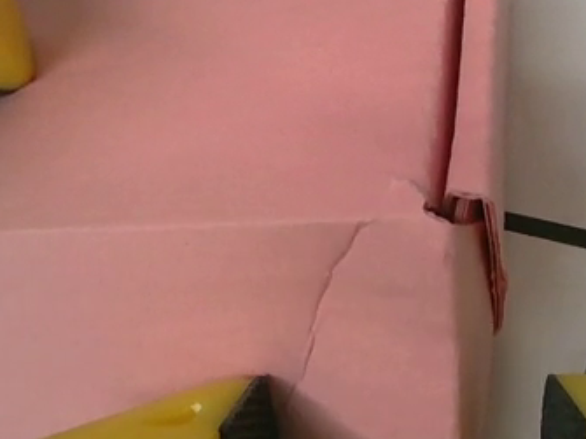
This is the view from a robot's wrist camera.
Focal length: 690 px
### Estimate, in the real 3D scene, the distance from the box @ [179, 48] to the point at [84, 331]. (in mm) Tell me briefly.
The direct distance between the box @ [179, 48] and the point at [84, 331] works out to 45 millimeters.

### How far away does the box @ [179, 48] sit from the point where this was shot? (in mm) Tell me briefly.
From the viewpoint of this photo, the box @ [179, 48] is 112 millimeters away.

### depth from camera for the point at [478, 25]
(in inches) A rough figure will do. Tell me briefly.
In this image, the depth of the point at [478, 25] is roughly 4 inches.

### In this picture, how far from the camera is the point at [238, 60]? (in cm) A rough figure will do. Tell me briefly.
Along the camera's viewing axis, the point at [238, 60] is 10 centimeters out.

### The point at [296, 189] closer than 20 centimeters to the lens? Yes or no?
yes

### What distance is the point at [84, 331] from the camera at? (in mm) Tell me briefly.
In camera coordinates, the point at [84, 331] has a depth of 102 millimeters.

